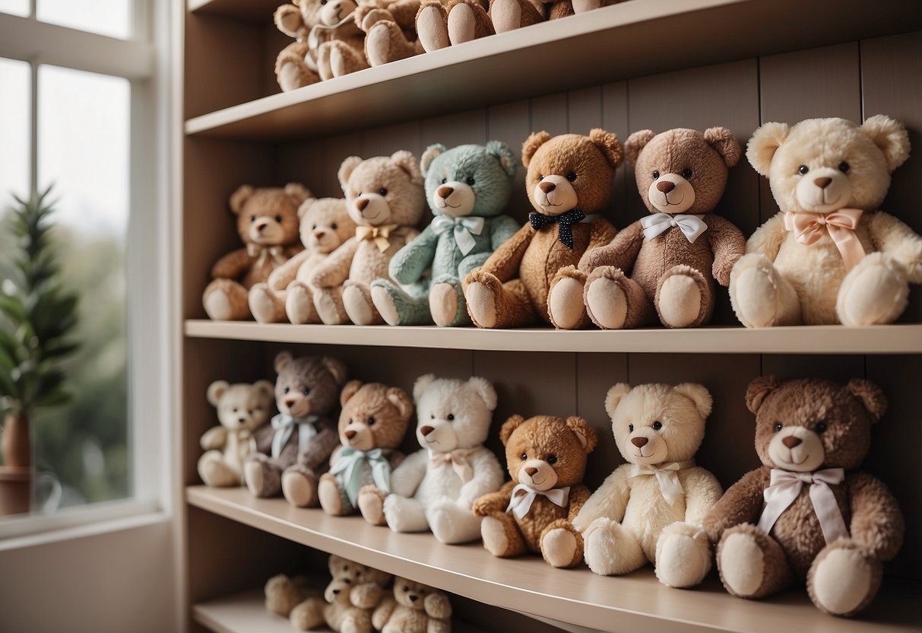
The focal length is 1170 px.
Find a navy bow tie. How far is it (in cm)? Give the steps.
Position in the image: (561, 221)
Endpoints: (528, 220), (581, 221)
Size in the image = sqrt((581 - 528)^2 + (221 - 220)^2) = 53 px
Actual size ≈ 7.6 cm
Distance = focal length * actual size / size in the image = 1170 * 7.6 / 53 = 167.8 cm
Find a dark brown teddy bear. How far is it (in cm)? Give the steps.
Position in the image: (809, 497)
Endpoints: (814, 602), (819, 380)
Size in the image = sqrt((819 - 814)^2 + (602 - 380)^2) = 222 px
Actual size ≈ 28.4 cm
Distance = focal length * actual size / size in the image = 1170 * 28.4 / 222 = 149.7 cm
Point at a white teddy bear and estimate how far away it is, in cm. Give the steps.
Position in the image: (653, 486)
Endpoints: (645, 564), (663, 385)
Size in the image = sqrt((663 - 645)^2 + (564 - 385)^2) = 180 px
Actual size ≈ 24.8 cm
Distance = focal length * actual size / size in the image = 1170 * 24.8 / 180 = 161.2 cm
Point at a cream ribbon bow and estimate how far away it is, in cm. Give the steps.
Position in the image: (817, 497)
Endpoints: (765, 491), (838, 506)
Size in the image = sqrt((838 - 765)^2 + (506 - 491)^2) = 75 px
Actual size ≈ 9.5 cm
Distance = focal length * actual size / size in the image = 1170 * 9.5 / 75 = 148.2 cm
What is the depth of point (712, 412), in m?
1.679
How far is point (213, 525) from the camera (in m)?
2.182
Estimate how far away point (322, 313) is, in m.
1.894
